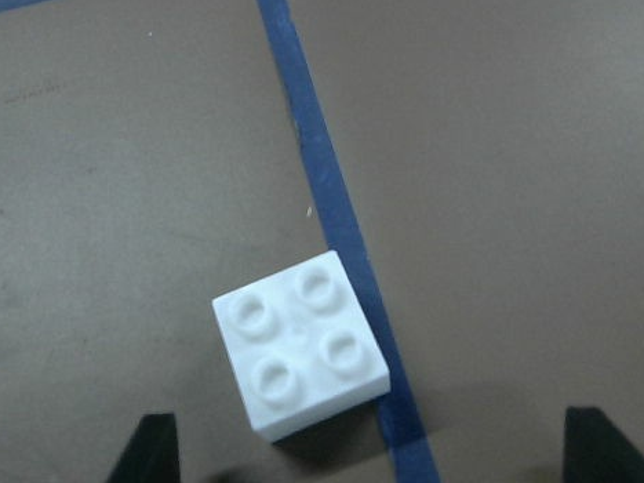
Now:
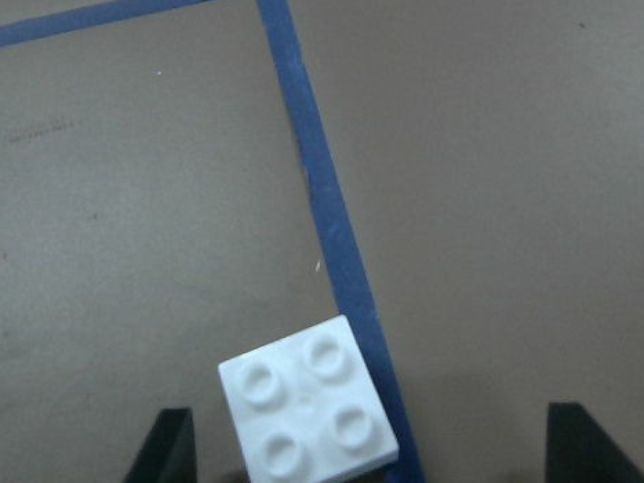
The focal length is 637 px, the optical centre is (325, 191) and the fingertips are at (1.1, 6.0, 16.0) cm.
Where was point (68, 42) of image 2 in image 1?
[60, 7]
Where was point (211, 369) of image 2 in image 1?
[206, 312]
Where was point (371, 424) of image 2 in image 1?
[361, 350]
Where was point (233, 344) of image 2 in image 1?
[227, 285]
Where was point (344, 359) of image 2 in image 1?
[334, 290]
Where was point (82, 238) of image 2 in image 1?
[77, 192]
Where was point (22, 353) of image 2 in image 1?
[21, 303]
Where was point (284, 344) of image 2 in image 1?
[276, 278]
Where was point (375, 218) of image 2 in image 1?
[365, 166]
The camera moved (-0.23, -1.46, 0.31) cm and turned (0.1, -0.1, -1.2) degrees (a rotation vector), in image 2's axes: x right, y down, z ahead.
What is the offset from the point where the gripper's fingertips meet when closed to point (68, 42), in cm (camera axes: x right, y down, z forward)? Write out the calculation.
Match in image 1: (60, 7)
Lens distortion: small
Without the rotation = (60, 7) rotated by (-0.1, 0.1, 1.2) degrees = (65, 3)
Shift in y = 3 - 42 = -39 px
Pixels from centre = 3 - 191 = -188 px
Depth = (focal length * move down - pixels from centre * move ahead) / shift = (637 * (-1.46) - (-188) * 0.31) / (-39) = (-930.02 - (-58.28)) / (-39) = -871.74 / (-39) = 22.4 cm
Right of the camera = (x - centre x) * depth / focal length = (68 - 325) * 22.4 / 637 = -9.0 cm
Down from the camera = (y - centre y) * depth / focal length = (42 - 191) * 22.4 / 637 = -5.2 cm
From the fingertips = (right, down, depth) - fingertips = (-9.0, -5.2, 22.4) - (1.1, 6.0, 16.0) = (-10.1, -11.2, 6.4) cm
Between the fingers? no
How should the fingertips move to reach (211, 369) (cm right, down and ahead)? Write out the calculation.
Match in image 1: (206, 312)
Lens distortion: small
Without the rotation = (206, 312) rotated by (-0.1, 0.1, 1.2) degrees = (205, 311)
Shift in y = 311 - 369 = -58 px
Pixels from centre = 311 - 191 = 120 px
Depth = (focal length * move down - pixels from centre * move ahead) / shift = (637 * (-1.46) - 120 * 0.31) / (-58) = (-930.02 - 37.2) / (-58) = -967.22 / (-58) = 16.7 cm
Right of the camera = (x - centre x) * depth / focal length = (211 - 325) * 16.7 / 637 = -3.0 cm
Down from the camera = (y - centre y) * depth / focal length = (369 - 191) * 16.7 / 637 = 4.7 cm
From the fingertips = (right, down, depth) - fingertips = (-3.0, 4.7, 16.7) - (1.1, 6.0, 16.0) = (-4.1, -1.3, 0.7) cm
Between the fingers? maybe
